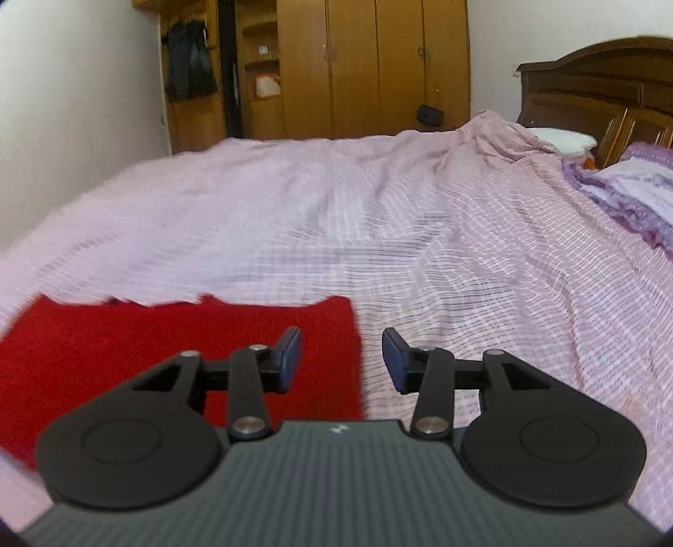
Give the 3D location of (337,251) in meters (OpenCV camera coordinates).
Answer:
(-0.004, -0.015, 0.378)

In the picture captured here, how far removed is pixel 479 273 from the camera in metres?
0.320

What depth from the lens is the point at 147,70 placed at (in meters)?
2.401

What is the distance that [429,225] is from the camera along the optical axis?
0.428 meters

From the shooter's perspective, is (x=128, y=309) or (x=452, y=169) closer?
(x=128, y=309)

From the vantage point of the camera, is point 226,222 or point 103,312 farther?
point 226,222

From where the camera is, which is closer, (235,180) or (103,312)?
(103,312)

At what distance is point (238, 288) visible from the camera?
32.7 cm

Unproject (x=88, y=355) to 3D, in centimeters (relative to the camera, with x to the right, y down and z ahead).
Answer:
(-25.8, 9.3, 23.2)

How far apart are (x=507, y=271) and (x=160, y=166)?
129.8 cm

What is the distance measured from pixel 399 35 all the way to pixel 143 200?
2.361 m

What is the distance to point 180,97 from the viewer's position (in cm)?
246.0

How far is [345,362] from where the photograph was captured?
22.9 cm

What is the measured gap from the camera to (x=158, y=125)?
9.230 feet

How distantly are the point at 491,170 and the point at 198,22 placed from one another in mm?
3180

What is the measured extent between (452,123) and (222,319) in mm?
2604

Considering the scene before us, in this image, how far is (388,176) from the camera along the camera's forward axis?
25.90 inches

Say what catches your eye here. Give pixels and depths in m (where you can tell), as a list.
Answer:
- sheet (463,253): 0.364 m
- wooden wardrobe (379,63): 2.141 m
- dark wooden headboard (589,84)
- white pillow (564,139): 0.772 m
- purple frilled cloth (631,189)
